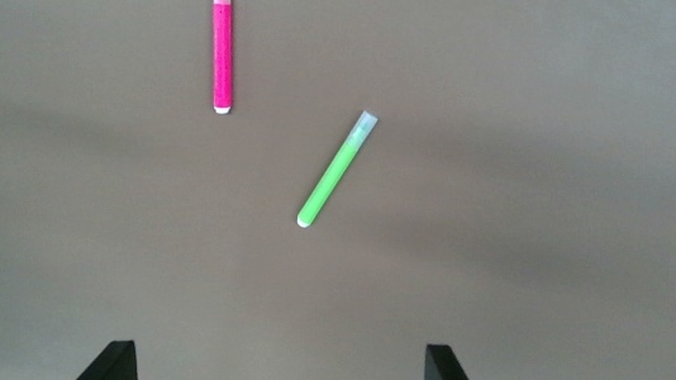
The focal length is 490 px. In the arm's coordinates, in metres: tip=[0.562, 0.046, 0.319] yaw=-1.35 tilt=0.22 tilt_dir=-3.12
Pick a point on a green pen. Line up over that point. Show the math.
Green pen: at (367, 122)
Spot straight below the gripper: (318, 129)
Gap right in the image: about 0.047 m
Gap up in the image: about 0.008 m
Image right, in the arm's axes = (cos(yaw), sin(yaw)) = (cos(-1.35), sin(-1.35)) = (0.219, -0.976)
Image up, in the arm's axes = (-sin(yaw), cos(yaw)) = (0.976, 0.219)
Move = gap right * image right + gap up * image up = 0.047 * (0.219, -0.976) + 0.008 * (0.976, 0.219) = (0.018, -0.044) m
Goal = tip + move = (0.562, 0.046) + (0.018, -0.044) = (0.580, 0.002) m
Distance to move = sqrt(0.018^2 + (-0.044)^2) = 0.048 m
Already lined up (within 0.02 m)? 0.048 >= 0.02, so no
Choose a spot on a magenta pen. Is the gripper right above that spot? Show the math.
Magenta pen: at (220, 12)
Spot straight below the gripper: (318, 129)
Gap right in the image: about -0.084 m
Gap up in the image: about 0.108 m
Image right, in the arm's axes = (cos(yaw), sin(yaw)) = (cos(-1.35), sin(-1.35)) = (0.219, -0.976)
Image up, in the arm's axes = (-sin(yaw), cos(yaw)) = (0.976, 0.219)
Move = gap right * image right + gap up * image up = -0.084 * (0.219, -0.976) + 0.108 * (0.976, 0.219) = (0.087, 0.106) m
Goal = tip + move = (0.562, 0.046) + (0.087, 0.106) = (0.649, 0.152) m
Distance to move = sqrt(0.087^2 + 0.106^2) = 0.137 m
Lined up (within 0.02 m)? 0.137 >= 0.02, so no
